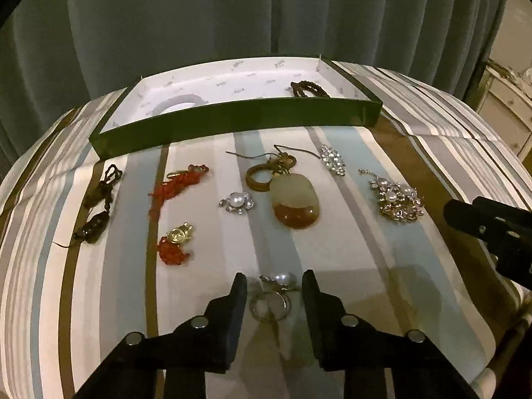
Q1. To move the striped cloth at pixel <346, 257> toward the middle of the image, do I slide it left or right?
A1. Left

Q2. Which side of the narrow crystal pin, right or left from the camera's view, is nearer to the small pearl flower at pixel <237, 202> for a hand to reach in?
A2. Left

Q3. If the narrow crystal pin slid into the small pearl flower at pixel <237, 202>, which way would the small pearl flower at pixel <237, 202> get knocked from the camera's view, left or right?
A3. Left

